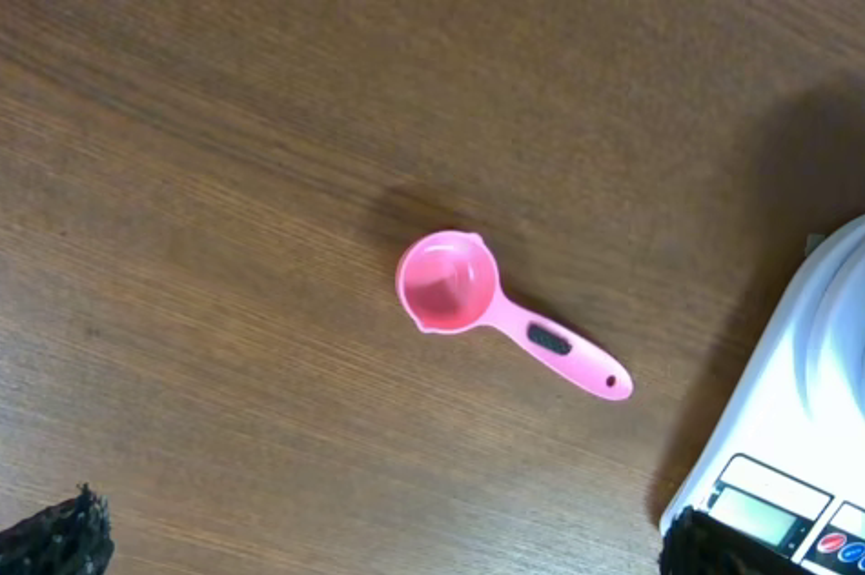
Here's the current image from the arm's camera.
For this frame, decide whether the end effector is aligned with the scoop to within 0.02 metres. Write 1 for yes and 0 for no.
0

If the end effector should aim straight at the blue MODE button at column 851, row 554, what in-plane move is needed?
Right: 0.250 metres and down: 0.179 metres

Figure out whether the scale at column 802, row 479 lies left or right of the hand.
Right

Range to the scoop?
0.282 metres

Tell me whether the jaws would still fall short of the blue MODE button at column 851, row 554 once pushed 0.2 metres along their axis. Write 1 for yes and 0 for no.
0

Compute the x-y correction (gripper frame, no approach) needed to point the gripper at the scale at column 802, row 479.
Right: 0.212 metres and down: 0.133 metres

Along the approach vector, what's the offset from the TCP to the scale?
0.169 metres

